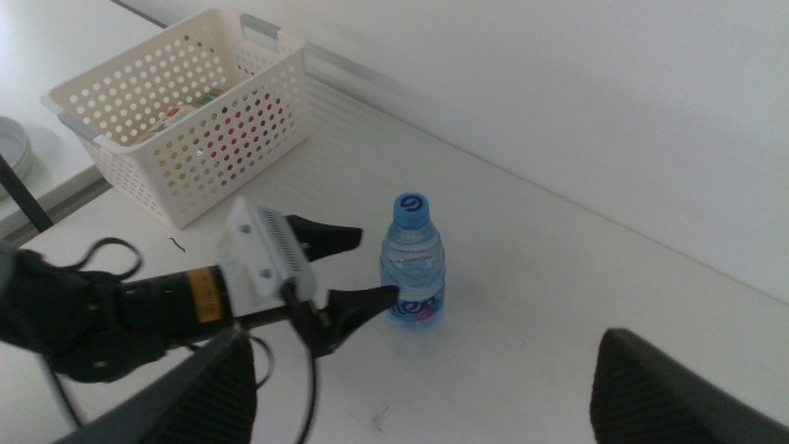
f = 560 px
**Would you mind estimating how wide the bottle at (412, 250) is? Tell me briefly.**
It measures about 6.1 centimeters.

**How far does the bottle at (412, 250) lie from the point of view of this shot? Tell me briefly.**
I'd estimate 50.1 centimeters.

